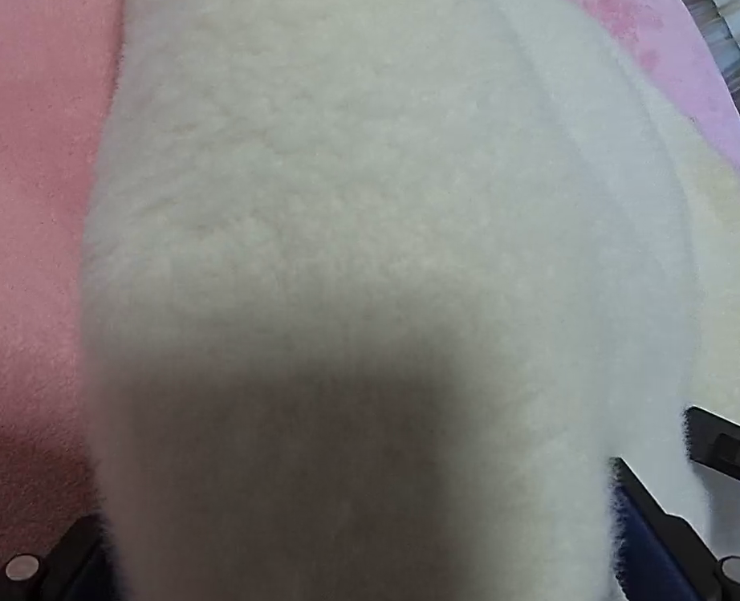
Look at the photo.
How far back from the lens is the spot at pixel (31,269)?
Estimated at 101mm.
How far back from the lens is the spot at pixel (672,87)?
Estimated at 306mm.
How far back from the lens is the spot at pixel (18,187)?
Estimated at 103mm.
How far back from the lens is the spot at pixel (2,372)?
Estimated at 91mm.
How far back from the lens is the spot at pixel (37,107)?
Estimated at 110mm.
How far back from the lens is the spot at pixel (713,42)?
Estimated at 734mm.
